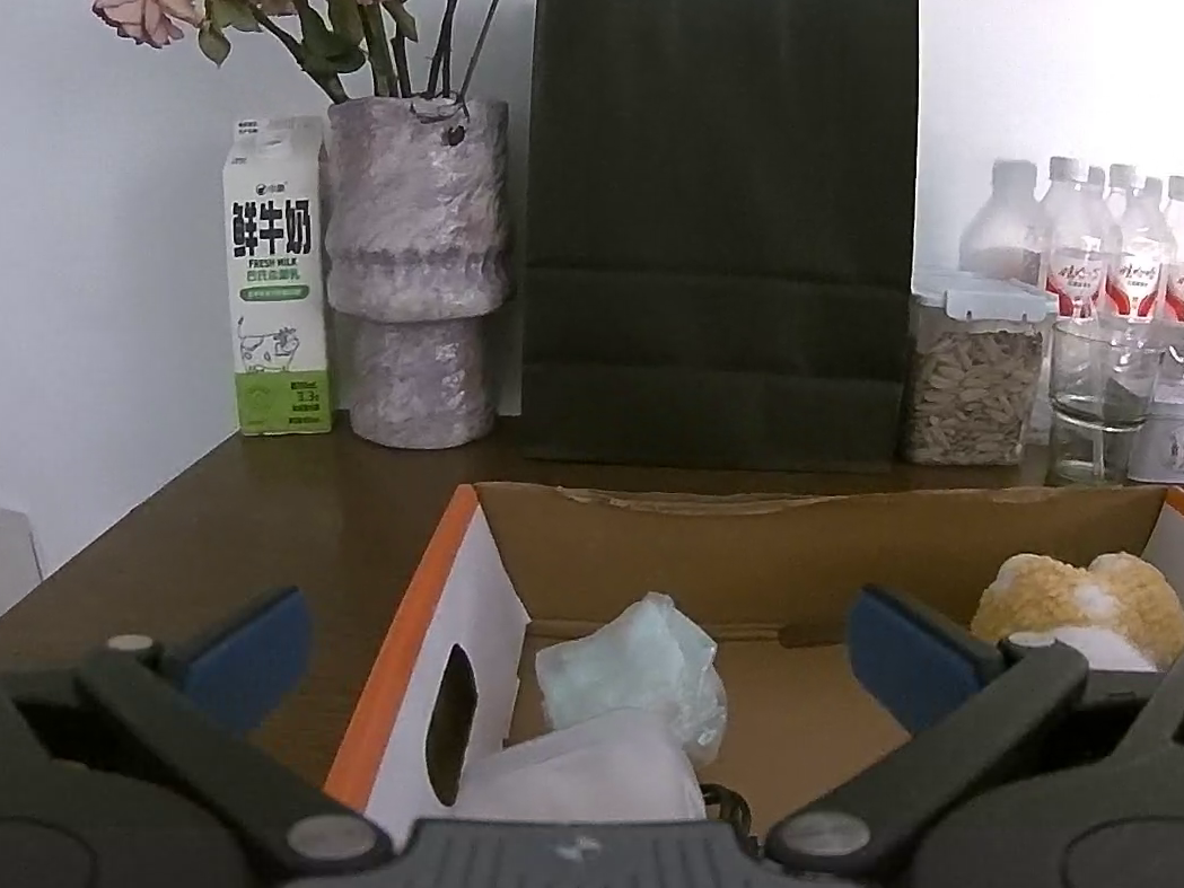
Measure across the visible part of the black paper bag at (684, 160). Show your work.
True size ≈ 25.0 cm
Opposite edges: (530, 153), (915, 171)
Size in the image = √((915 − 530)² + (171 − 153)²) = 385 px
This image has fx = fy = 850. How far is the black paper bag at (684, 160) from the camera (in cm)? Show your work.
Distance = focal length × true size / size in the image = 850 × 25.0 / 385 = 55.2 cm
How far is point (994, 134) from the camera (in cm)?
60.3
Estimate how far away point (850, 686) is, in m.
0.321
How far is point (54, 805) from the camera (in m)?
0.054
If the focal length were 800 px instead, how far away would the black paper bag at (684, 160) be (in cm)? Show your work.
Distance = focal length × true size / size in the image = 800 × 25.0 / 385 = 51.9 cm
